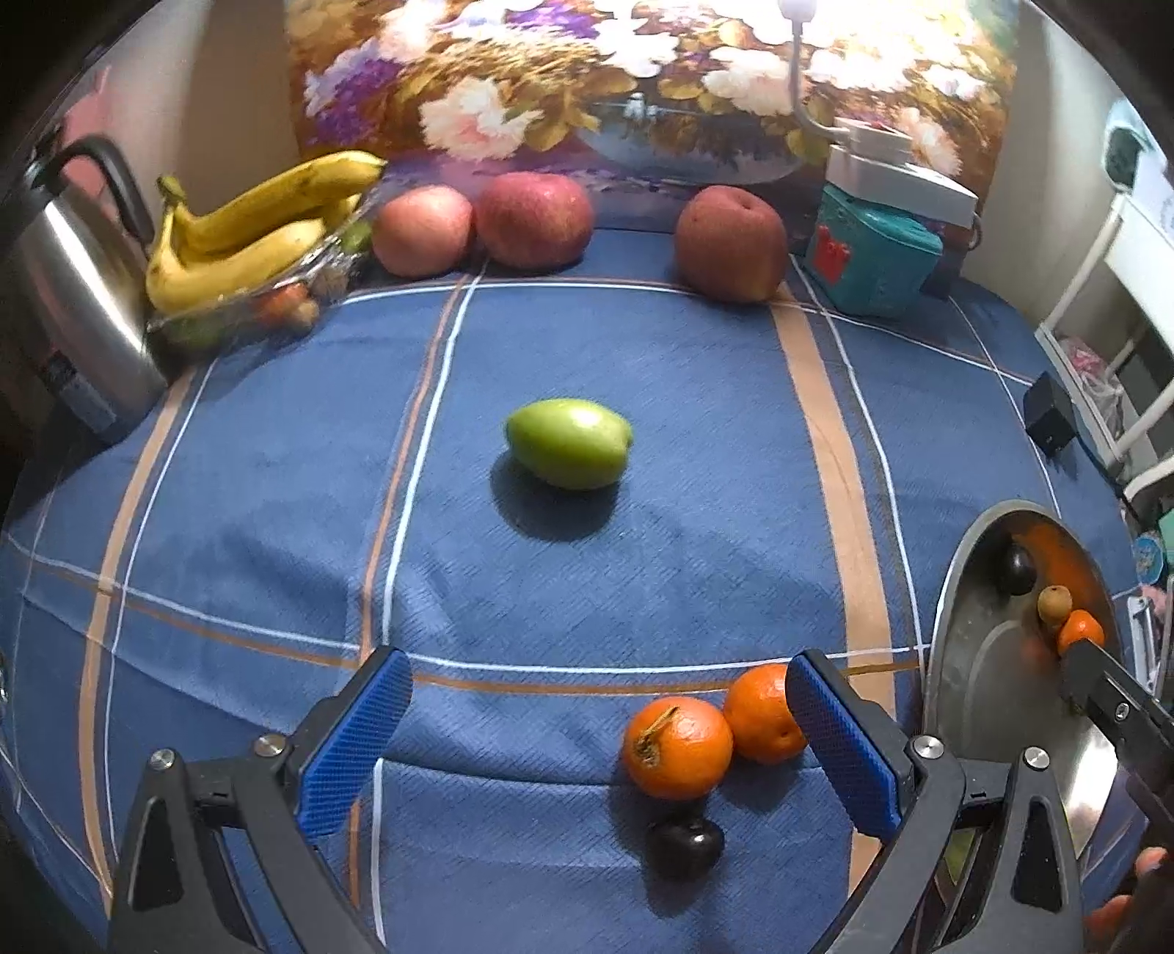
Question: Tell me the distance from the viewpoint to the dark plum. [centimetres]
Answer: 11.5 cm

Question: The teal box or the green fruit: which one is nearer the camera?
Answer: the green fruit

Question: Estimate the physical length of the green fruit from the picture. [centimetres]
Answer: 5.1 cm

